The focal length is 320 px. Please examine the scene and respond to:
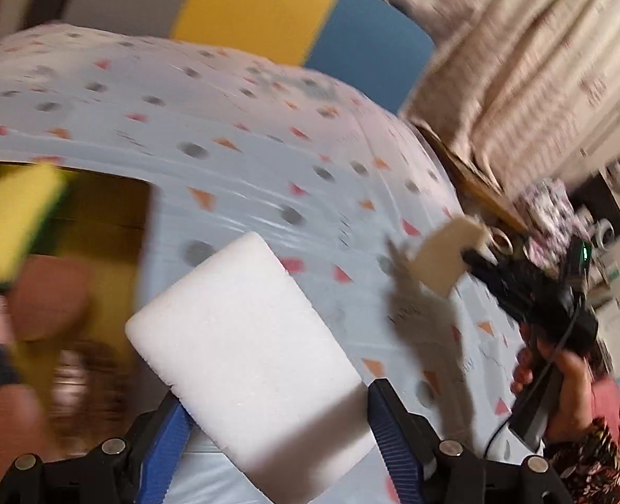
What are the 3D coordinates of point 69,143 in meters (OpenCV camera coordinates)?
(-0.258, -0.132, 0.270)

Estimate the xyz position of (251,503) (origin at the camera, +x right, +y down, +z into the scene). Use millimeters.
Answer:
(-35, 159, 158)

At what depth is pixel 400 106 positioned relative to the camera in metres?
0.993

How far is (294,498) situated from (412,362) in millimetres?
264

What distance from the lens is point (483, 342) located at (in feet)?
1.399

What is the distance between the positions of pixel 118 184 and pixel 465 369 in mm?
434

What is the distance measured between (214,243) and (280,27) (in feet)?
2.615

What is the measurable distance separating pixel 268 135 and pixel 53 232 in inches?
15.01

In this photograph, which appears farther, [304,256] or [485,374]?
[485,374]

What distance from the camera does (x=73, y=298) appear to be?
0.502 ft

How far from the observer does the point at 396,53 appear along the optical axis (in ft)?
2.862

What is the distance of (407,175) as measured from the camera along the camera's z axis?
574 mm

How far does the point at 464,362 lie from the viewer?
376 mm

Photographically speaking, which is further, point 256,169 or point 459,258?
point 256,169

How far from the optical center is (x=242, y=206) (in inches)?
13.40

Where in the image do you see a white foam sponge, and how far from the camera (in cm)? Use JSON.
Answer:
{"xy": [247, 343], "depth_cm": 9.9}

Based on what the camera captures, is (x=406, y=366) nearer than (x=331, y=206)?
Yes

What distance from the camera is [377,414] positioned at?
0.316 feet

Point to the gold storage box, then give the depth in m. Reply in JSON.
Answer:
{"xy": [108, 223], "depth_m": 0.235}
